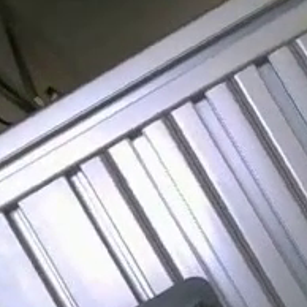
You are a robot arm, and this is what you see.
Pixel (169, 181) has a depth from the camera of 343 millimeters.
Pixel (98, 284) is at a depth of 334 millimeters.
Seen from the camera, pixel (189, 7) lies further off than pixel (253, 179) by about 883 millimeters.
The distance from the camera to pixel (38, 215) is 343 millimeters.
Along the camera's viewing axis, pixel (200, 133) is 345 millimeters out.
